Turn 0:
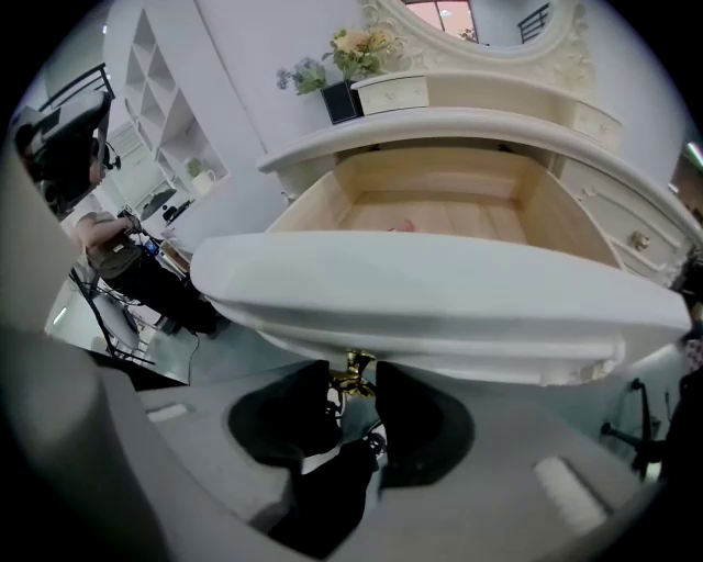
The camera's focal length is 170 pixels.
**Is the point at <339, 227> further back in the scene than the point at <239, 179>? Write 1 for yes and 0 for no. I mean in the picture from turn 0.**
0

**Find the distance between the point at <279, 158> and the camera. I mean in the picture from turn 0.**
~23.6 cm.

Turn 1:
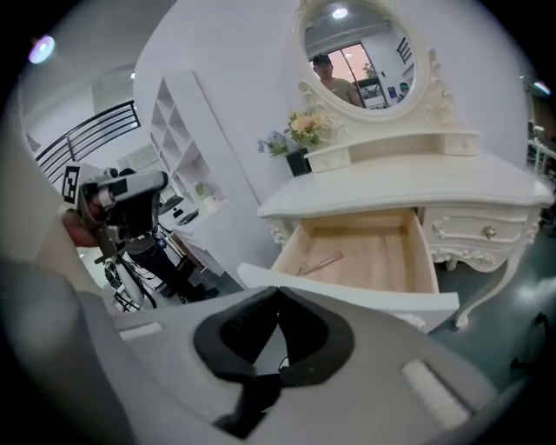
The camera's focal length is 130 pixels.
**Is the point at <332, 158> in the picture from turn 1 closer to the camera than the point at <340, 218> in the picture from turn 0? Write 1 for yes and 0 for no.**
0

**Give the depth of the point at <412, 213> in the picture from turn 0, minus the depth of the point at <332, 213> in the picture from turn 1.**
-11.3 cm.

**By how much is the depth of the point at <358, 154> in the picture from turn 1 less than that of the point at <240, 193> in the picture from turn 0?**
17.8 cm.

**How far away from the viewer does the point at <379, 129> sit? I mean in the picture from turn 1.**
~41.6 cm.

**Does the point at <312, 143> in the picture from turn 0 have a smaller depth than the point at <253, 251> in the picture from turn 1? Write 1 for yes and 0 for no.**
1

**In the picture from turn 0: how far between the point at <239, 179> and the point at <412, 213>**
~86.7 cm.

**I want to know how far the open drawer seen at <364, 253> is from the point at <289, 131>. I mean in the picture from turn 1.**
~63.1 cm.

